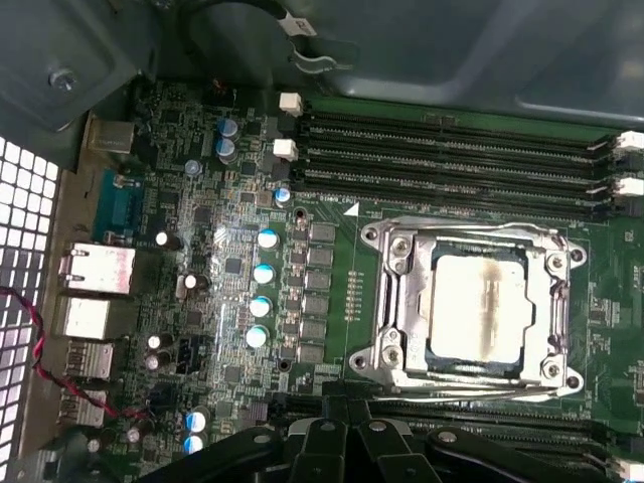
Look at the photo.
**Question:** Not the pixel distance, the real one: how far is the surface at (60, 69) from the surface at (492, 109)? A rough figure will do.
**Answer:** 172 mm

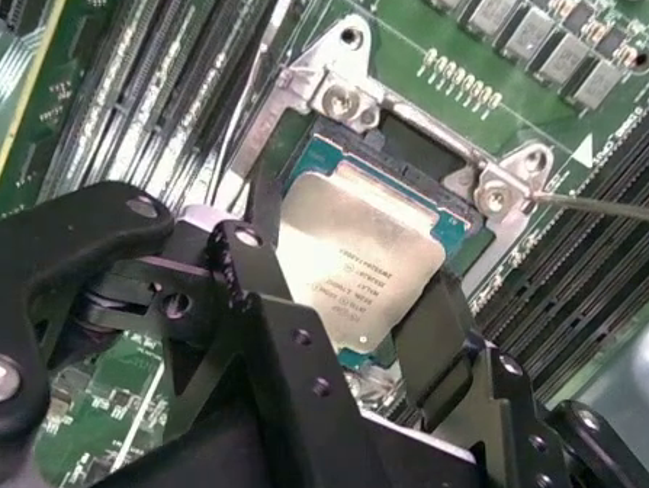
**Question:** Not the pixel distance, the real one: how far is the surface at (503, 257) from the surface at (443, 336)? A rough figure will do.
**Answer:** 40 mm

